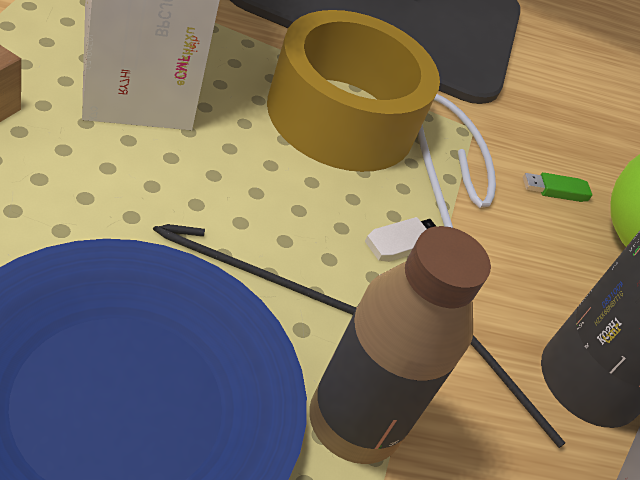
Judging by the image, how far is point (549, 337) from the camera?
0.479m

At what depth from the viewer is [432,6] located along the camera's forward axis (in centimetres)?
66.6

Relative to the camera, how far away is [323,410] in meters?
0.384

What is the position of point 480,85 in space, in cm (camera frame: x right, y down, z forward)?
(11.6, -11.2, 61.0)

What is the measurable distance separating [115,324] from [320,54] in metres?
0.247

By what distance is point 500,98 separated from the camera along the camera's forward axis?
624mm

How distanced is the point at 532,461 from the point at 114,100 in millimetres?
299

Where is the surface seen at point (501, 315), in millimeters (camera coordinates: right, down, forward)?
(103, 43, 480)

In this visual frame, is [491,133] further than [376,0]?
No

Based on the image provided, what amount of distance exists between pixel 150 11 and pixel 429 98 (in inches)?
6.88

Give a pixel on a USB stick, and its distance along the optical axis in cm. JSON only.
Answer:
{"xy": [558, 186], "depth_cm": 56.0}

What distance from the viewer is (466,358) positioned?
0.452 meters

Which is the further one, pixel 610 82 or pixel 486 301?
pixel 610 82

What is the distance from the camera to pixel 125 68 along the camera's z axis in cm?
46.7

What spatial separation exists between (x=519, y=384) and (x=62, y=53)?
1.106 ft

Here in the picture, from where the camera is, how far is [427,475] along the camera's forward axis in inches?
15.70

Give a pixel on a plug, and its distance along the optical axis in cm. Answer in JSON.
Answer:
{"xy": [396, 238], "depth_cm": 48.6}

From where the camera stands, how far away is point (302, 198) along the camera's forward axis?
1.631 feet

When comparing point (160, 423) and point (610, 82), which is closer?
point (160, 423)
